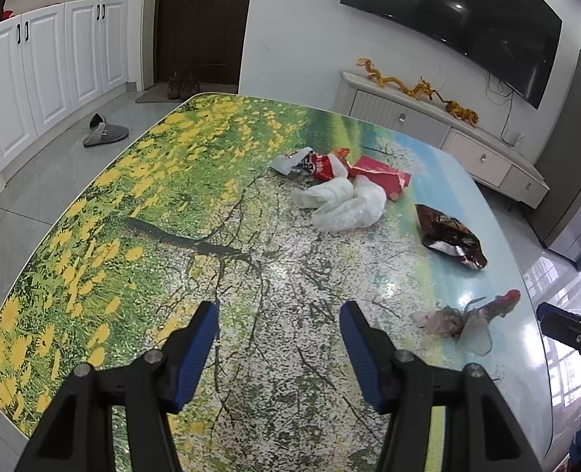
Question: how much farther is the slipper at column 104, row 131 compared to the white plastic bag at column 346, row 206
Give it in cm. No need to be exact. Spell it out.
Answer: eighty-two centimetres

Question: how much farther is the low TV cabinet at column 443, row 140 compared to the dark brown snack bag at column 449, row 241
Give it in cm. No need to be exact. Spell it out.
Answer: ninety-seven centimetres

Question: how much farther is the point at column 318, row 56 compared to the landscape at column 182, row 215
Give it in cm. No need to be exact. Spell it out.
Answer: one hundred centimetres

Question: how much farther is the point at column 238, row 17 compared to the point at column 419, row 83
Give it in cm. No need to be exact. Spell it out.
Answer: thirty centimetres

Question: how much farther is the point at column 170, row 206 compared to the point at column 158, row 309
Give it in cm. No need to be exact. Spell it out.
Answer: seven centimetres

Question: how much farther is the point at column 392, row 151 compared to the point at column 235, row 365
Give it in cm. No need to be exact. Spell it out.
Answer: twenty-six centimetres

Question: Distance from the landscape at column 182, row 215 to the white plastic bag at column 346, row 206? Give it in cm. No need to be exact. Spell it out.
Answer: fifteen centimetres

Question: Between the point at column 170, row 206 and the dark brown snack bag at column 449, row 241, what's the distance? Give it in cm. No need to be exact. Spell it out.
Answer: twenty-nine centimetres

